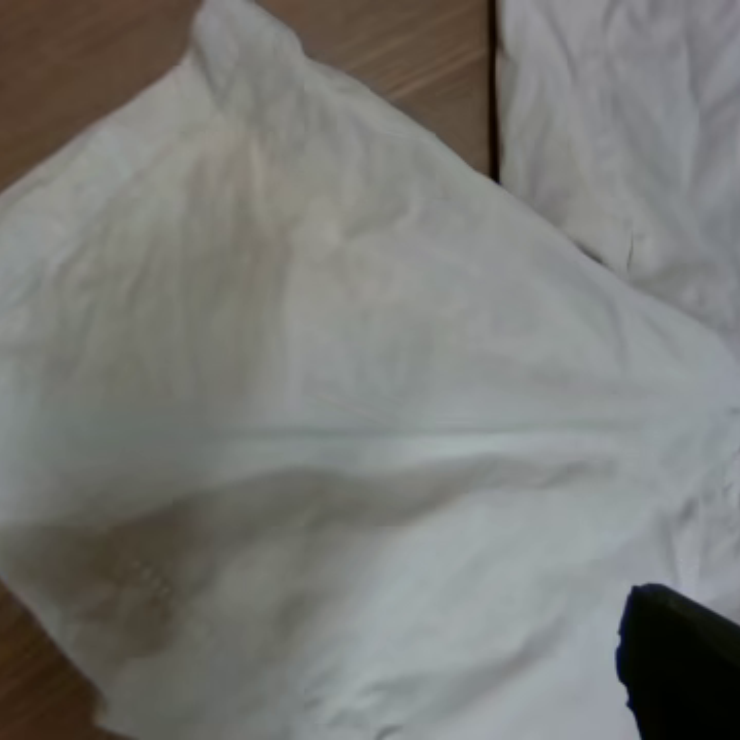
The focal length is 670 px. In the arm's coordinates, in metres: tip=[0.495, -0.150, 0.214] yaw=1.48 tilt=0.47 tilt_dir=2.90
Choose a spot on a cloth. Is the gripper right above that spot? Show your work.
Cloth: at (319, 440)
Going straight down, the gripper lands at: (266, 449)
Offset right in the picture ~ 0.025 m
Offset up in the picture ~ 0.004 m
Picture right, in the arm's axes = (cos(yaw), sin(yaw)) = (cos(1.48), sin(1.48)) = (0.091, 0.996)
Picture up, in the arm's axes = (-sin(yaw), cos(yaw)) = (-0.996, 0.091)
Move = offset right * picture right + offset up * picture up = 0.025 * (0.091, 0.996) + 0.004 * (-0.996, 0.091) = (-0.002, 0.025) m
Goal = tip + move = (0.495, -0.150) + (-0.002, 0.025) = (0.493, -0.125) m
Distance to move = sqrt((-0.002)**2 + 0.025**2) = 0.025 m
Lined up (within 0.02 m)? 0.025 >= 0.02, so no
